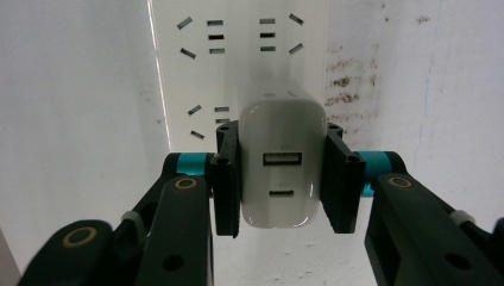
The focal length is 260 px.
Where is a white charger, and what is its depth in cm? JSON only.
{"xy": [282, 130], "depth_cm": 9.2}
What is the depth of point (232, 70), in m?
0.131
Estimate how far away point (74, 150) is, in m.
0.168
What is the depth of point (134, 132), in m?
0.167
